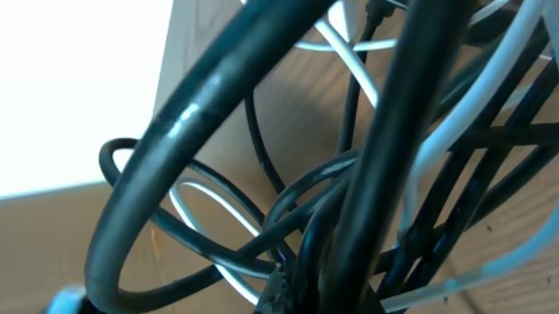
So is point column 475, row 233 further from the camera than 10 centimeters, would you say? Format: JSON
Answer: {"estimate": true}
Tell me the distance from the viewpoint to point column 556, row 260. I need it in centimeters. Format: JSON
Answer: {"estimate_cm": 16.8}
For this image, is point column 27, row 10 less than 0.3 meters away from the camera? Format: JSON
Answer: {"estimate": false}
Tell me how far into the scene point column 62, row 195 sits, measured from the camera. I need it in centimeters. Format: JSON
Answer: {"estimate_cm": 97.9}
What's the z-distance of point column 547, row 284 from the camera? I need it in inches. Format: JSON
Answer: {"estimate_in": 6.8}
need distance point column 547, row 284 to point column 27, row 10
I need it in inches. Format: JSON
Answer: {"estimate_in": 23.8}
